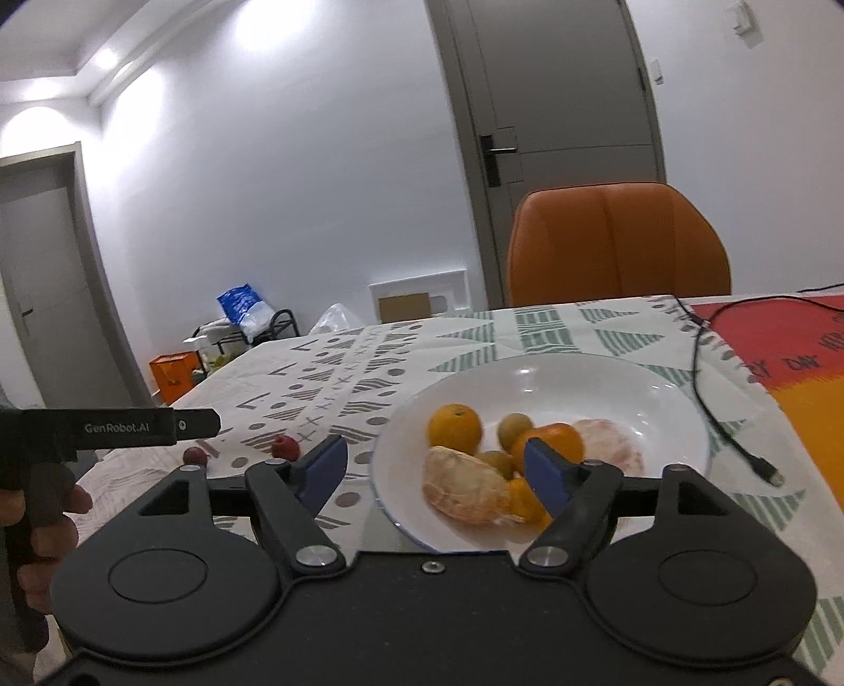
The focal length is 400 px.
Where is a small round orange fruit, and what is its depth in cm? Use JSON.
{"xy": [455, 427], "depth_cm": 26.3}
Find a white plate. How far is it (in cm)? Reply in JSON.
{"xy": [569, 387], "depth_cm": 29.7}
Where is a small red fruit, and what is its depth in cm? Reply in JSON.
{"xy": [285, 446], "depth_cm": 31.2}
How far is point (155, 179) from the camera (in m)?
1.860
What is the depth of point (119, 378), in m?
2.224
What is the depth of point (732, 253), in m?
1.016
